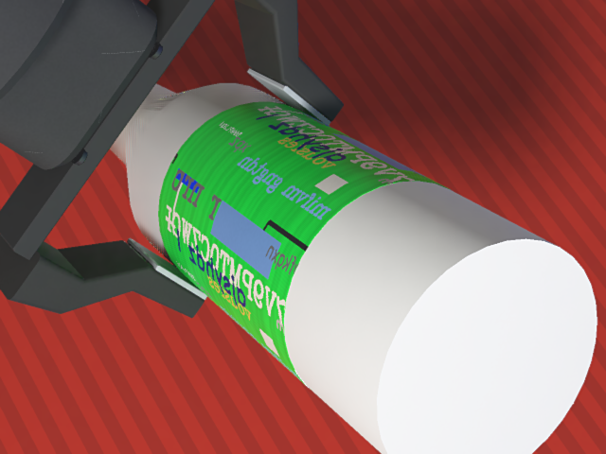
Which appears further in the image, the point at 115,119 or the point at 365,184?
the point at 115,119

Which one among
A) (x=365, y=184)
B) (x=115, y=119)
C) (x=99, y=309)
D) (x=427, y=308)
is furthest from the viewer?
(x=99, y=309)

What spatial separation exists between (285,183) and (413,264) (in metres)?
0.055

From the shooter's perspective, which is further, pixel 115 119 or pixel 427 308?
pixel 115 119

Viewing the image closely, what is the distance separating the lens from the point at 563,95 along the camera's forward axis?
0.514 m

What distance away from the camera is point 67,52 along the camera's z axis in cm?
28.7

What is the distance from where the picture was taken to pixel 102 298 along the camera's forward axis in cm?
31.6

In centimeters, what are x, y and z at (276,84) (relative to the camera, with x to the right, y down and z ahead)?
(-0.8, -4.0, 32.7)

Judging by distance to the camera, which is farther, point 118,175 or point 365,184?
point 118,175

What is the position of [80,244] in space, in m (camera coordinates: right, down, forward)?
(-0.094, 0.007, 0.486)

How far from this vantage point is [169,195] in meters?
0.323

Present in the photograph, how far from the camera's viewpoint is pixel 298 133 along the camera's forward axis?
1.003ft

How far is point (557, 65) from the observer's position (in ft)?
1.707

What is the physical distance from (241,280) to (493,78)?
0.870 ft

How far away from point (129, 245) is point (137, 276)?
20 mm

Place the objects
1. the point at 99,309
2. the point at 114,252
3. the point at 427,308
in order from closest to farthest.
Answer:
the point at 427,308 → the point at 114,252 → the point at 99,309

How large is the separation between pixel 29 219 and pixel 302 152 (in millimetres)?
74

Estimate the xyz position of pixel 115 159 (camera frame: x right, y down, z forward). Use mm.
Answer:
(-82, -30, 502)

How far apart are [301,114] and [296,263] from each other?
0.238 feet

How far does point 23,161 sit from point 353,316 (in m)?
0.293

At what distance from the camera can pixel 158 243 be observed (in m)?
0.340

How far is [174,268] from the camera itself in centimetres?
34.5

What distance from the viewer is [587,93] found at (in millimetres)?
514
